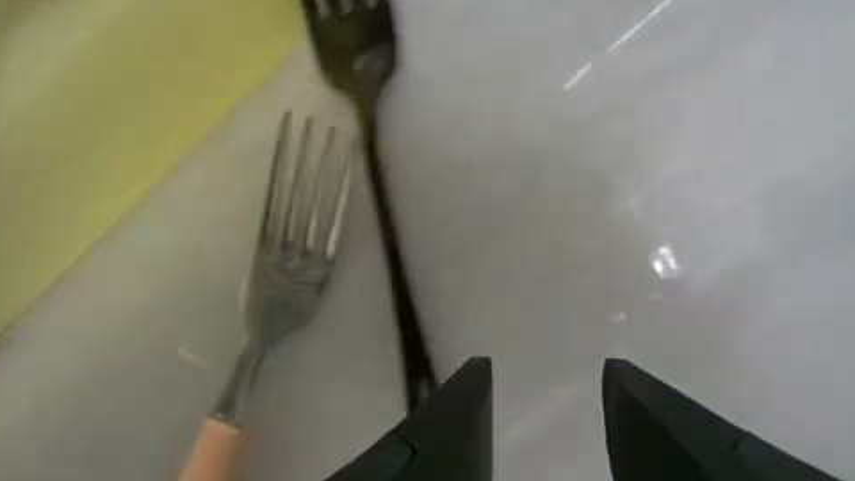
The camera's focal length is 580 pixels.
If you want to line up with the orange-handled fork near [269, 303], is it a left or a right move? That's left.
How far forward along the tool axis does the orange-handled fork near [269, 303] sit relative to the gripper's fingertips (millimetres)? That'd be 68 mm.
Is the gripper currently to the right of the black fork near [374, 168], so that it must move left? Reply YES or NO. YES.
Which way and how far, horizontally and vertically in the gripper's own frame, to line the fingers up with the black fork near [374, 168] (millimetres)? It's 47 mm to the left and 28 mm up.
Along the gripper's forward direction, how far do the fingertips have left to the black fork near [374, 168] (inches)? Roughly 3.1 in.
